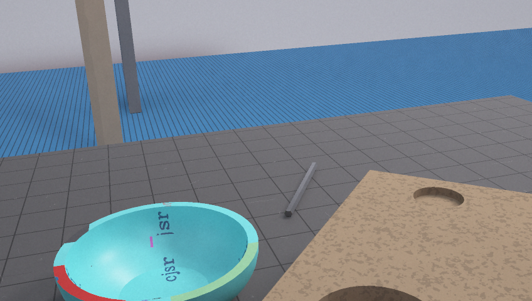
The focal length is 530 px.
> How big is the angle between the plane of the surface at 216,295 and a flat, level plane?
about 86°
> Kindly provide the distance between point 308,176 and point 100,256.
about 162 mm
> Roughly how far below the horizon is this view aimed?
about 20°
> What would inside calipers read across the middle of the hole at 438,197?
about 23 mm
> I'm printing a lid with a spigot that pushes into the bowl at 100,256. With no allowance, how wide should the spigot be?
about 82 mm
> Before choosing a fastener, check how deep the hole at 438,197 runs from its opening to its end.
about 4 mm
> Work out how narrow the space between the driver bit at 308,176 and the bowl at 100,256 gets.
about 58 mm
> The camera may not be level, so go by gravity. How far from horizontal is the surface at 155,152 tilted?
about 0°
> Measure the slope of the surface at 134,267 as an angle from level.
about 28°
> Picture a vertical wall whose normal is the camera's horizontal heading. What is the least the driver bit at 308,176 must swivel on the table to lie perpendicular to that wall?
about 17°
